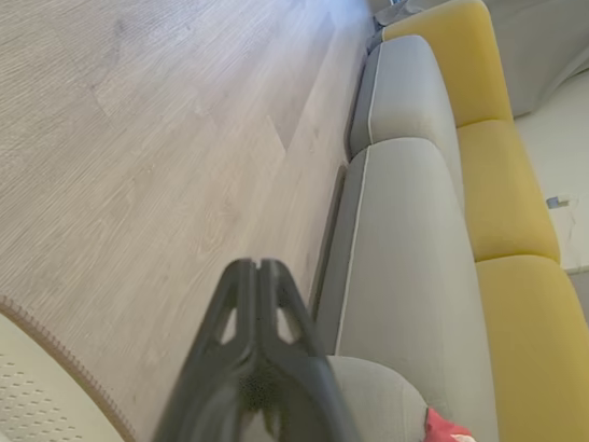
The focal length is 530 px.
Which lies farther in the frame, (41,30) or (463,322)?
(463,322)

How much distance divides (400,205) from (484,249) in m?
0.808

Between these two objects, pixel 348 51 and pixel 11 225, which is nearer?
pixel 11 225

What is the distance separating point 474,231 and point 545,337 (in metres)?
0.615

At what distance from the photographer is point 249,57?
1.382 meters

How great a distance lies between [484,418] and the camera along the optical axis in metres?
1.211

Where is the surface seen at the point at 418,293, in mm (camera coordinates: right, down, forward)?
(278, 164, 1212)

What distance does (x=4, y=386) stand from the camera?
0.435 meters

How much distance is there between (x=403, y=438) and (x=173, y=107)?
26.64 inches

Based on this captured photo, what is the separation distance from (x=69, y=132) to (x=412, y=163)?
122.9 cm

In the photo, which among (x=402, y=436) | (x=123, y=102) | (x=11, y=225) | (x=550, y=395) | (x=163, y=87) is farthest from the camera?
(x=550, y=395)

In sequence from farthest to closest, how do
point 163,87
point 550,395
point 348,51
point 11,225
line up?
point 348,51
point 550,395
point 163,87
point 11,225

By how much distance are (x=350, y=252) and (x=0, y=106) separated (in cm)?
98.9

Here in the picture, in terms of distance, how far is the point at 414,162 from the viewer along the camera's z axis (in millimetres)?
1731

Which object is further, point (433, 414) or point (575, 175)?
point (575, 175)

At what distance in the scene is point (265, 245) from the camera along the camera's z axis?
121.0 centimetres

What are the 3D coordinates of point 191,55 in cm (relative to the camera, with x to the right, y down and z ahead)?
(-21.8, -34.7, 108.1)

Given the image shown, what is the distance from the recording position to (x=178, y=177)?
3.060 ft

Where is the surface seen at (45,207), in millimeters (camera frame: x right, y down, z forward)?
(-310, -17, 638)

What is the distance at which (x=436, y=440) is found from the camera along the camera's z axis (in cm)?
68.1

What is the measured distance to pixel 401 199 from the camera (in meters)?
1.557

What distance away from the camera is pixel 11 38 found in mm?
644

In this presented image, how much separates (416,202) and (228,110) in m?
0.633
